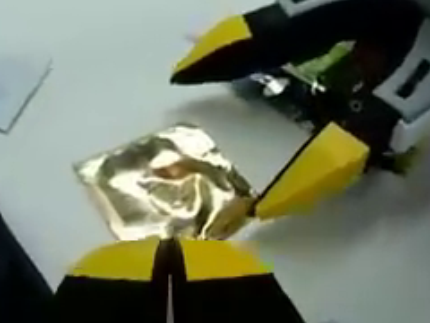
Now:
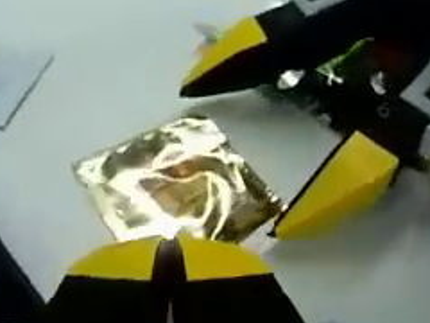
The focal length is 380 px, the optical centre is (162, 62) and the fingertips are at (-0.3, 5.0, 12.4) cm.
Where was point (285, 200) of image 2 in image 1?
[264, 187]
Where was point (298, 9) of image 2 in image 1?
[282, 10]
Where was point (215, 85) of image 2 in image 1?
[203, 75]
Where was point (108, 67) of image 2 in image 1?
[104, 73]
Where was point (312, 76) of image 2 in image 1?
[296, 85]
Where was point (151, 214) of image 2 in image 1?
[146, 210]
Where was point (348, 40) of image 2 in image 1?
[329, 41]
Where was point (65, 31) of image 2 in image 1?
[61, 38]
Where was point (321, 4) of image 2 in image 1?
[305, 6]
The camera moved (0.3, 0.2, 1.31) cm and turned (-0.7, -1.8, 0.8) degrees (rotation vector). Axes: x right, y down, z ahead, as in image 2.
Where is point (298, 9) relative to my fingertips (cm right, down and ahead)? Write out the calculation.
Match in image 1: (282, 10)
Lens distortion: small
With the camera's turn undone = (282, 10) rotated by (0.7, 1.8, -0.8) degrees = (295, 3)
Parallax in y = 3 − 9 = -6 px, too small to triangulate
Estimated depth ≈ 17.8 cm
Right of the camera ≈ 6.7 cm
Down from the camera ≈ -2.6 cm
From the fingertips = (right, down, depth) − fingertips = (6.7, -2.6, 17.8) − (-0.3, 5.0, 12.4) = (7.0, -7.6, 5.4) cm
Between the fingers? no
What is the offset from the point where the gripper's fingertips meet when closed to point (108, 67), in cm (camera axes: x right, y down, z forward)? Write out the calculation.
Match in image 1: (104, 73)
Lens distortion: small
With the camera's turn undone = (104, 73) rotated by (0.7, 1.8, -0.8) degrees = (116, 69)
Parallax in x = 116 − 108 = 8 px, too small to triangulate
Estimated depth ≈ 20.7 cm
Right of the camera = (x − centre x) × depth / focal length = (108 − 162) × 20.7 / 380 = -2.9 cm
Down from the camera = (y − centre y) × depth / focal length = (67 − 62) × 20.7 / 380 = 0.3 cm
From the fingertips = (right, down, depth) − fingertips = (-2.9, 0.3, 20.7) − (-0.3, 5.0, 12.4) = (-2.6, -4.7, 8.3) cm
Between the fingers? no
